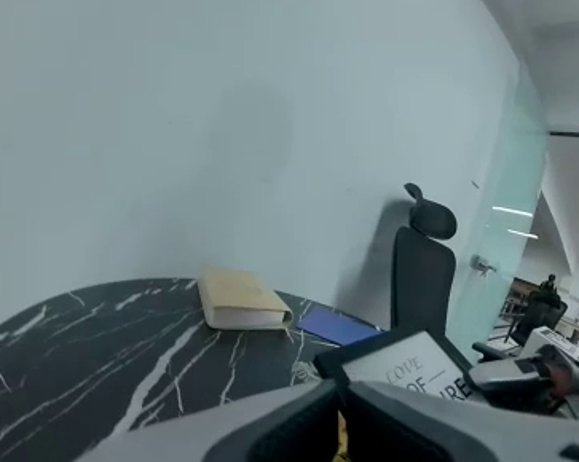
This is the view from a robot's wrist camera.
<question>camera to the black office chair at <423, 279> distance pls
Answer in cm. Number only.</question>
<answer>75.0</answer>
<question>The tan book at <241, 300> — depth? Answer in cm. Number only.</question>
<answer>44.1</answer>
<question>How far off is the spot at pixel <527, 266> from whoever took this picture? Answer in cm. Number only.</question>
<answer>352.0</answer>
